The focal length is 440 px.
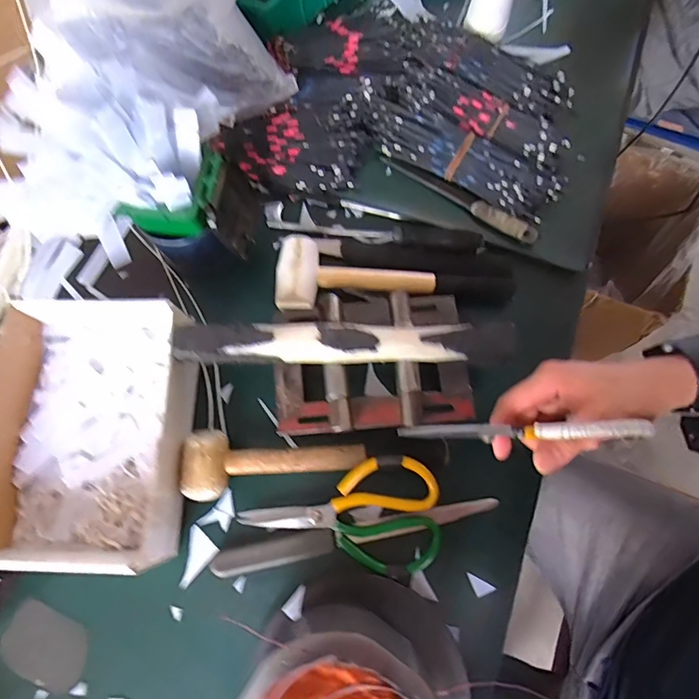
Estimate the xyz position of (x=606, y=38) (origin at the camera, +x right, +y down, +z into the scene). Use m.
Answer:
(0.387, -0.469, 0.661)

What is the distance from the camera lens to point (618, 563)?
1.695 feet

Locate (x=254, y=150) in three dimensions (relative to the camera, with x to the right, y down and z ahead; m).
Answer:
(-0.116, -0.242, 0.535)

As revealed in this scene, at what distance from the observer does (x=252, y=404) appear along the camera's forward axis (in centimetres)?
48.4

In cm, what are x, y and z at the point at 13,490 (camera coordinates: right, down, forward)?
(-33.4, 14.0, 44.1)

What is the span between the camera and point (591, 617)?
19.96 inches

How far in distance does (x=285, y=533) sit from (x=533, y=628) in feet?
3.700

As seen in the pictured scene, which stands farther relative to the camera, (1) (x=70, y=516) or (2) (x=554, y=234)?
(2) (x=554, y=234)

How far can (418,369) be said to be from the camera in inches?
16.90

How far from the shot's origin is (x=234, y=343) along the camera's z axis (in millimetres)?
409

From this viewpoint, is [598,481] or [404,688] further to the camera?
[598,481]

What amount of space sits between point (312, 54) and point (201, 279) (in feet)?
1.097

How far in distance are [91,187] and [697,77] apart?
1112mm

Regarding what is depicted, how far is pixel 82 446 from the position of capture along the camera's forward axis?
1.448ft

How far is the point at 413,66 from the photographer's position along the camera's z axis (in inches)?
22.37

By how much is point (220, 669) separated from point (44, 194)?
0.454 m

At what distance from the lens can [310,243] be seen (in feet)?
1.621

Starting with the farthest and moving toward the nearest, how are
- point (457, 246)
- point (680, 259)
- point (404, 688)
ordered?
point (680, 259) → point (457, 246) → point (404, 688)

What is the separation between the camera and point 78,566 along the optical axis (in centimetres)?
37.0

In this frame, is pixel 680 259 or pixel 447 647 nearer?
pixel 447 647

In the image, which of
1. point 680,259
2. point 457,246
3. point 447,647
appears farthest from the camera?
point 680,259

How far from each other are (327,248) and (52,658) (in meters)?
0.496

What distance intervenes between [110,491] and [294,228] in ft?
1.138
